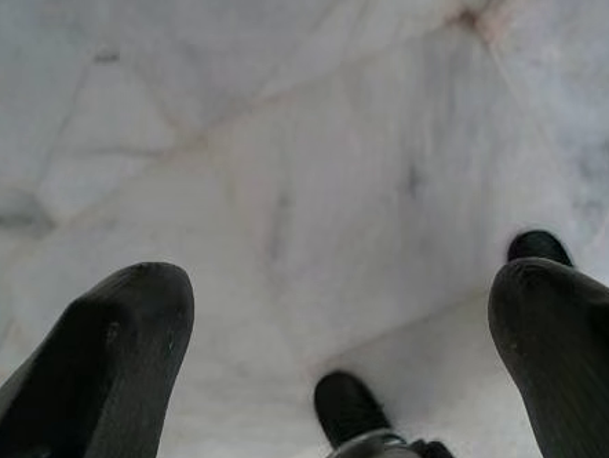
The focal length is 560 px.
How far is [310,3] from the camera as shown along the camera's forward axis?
2.337ft

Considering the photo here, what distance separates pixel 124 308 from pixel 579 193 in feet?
2.239

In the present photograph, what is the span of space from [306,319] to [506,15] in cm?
44.4

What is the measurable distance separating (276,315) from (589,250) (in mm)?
372

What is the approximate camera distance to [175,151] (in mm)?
704

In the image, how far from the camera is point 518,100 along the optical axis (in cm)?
67.9

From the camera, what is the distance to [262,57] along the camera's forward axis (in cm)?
70.9

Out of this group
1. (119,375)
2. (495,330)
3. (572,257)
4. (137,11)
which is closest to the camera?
(119,375)

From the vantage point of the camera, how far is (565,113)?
673 mm

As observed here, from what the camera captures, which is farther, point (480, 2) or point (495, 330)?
point (480, 2)

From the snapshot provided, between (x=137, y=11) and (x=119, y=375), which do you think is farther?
(x=137, y=11)

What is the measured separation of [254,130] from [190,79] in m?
0.107

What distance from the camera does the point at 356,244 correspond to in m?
0.671

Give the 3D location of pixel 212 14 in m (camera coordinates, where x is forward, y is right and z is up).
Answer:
(0.721, -0.117, 0.274)

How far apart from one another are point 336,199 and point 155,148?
238 mm

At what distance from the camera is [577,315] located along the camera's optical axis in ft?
0.248

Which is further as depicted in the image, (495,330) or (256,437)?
(256,437)

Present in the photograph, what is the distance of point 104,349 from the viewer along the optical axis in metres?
0.066

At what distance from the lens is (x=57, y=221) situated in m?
0.712

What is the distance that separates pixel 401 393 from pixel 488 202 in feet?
0.808

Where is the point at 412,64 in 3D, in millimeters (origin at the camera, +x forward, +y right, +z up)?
(693, 132, 202)

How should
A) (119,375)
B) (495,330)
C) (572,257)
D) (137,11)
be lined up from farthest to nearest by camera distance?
(137,11) → (572,257) → (495,330) → (119,375)

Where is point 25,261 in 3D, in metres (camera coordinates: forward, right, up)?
(0.711, -0.357, -0.042)
